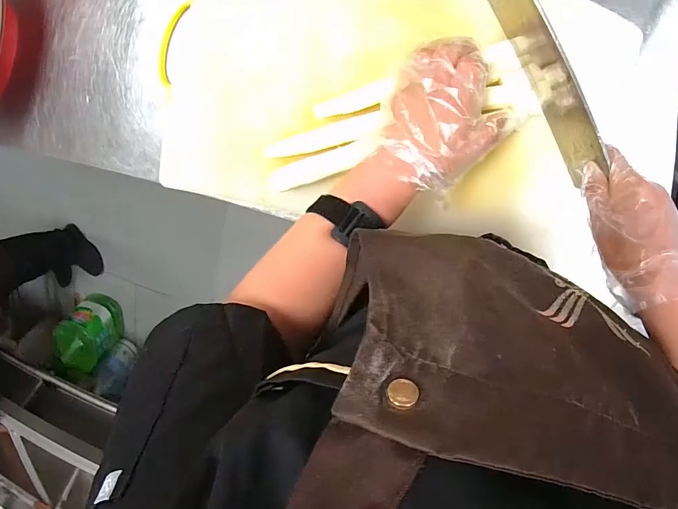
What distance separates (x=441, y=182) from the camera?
0.353m

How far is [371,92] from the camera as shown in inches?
15.30

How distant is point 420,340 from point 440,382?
0.077ft

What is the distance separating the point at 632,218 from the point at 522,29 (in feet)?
0.723

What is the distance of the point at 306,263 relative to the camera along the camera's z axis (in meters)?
0.299

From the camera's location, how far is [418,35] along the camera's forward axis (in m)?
0.376

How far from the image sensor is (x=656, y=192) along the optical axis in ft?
0.758

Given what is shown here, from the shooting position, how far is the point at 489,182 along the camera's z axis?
0.425 metres

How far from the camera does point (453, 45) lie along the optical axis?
1.069 ft

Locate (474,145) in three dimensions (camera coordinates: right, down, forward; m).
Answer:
(0.114, -0.098, 0.346)

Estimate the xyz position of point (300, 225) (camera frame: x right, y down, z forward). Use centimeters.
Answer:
(-3.1, -2.3, 33.2)

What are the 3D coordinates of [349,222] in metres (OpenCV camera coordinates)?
(0.008, -0.025, 0.323)

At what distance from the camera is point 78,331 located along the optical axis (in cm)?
137.8

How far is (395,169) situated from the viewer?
34.4 cm
